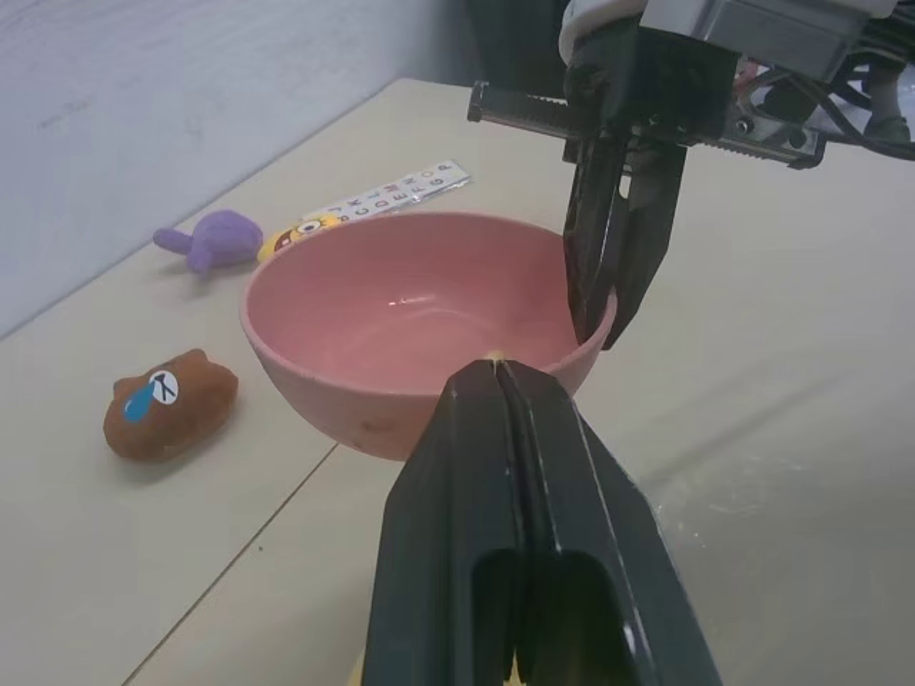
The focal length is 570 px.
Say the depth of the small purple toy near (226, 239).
~56.4 cm.
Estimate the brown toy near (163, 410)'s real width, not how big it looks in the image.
~6.2 cm.
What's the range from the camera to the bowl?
~22.5 cm.
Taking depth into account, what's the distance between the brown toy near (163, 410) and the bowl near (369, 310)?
~23.9 cm.
